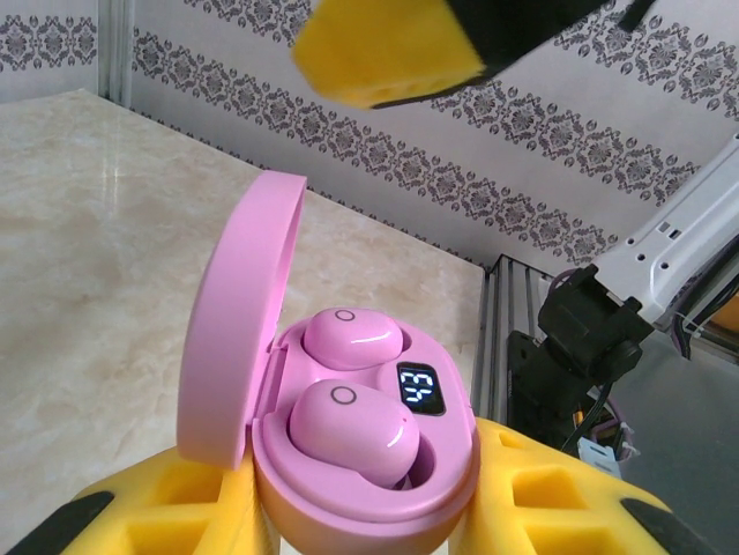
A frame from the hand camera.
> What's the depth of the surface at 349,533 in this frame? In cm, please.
The surface at 349,533 sits about 6.2 centimeters away.
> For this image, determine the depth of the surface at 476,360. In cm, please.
Somewhere near 50.9 centimeters.
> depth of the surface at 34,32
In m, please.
Maybe 0.630 meters.
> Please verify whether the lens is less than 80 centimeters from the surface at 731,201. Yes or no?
Yes.
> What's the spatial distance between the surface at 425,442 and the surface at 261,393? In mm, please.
The distance is about 30 millimeters.
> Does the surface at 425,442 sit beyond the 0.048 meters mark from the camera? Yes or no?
Yes.
